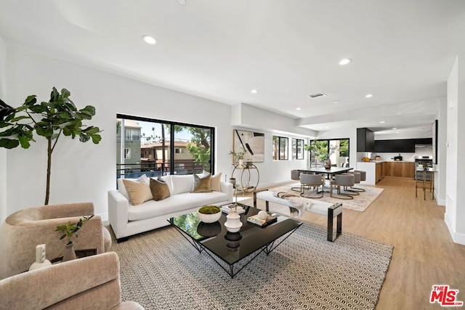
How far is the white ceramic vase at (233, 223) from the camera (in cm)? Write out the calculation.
Endpoints: (233, 211), (233, 232)
Physical size ≈ 23.4 cm
Size in the image = 232 - 211 = 21 px
Focal length ≈ 190 px
Distance from the camera = focal length · physical size / size in the image = 190 · 23.4 / 21 = 211.7 cm
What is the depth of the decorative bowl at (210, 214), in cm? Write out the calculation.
Endpoints: (197, 213), (221, 213)
Physical size ≈ 30.3 cm
Size in the image = 221 - 197 = 24 px
Distance from the camera = focal length · physical size / size in the image = 190 · 30.3 / 24 = 239.9 cm
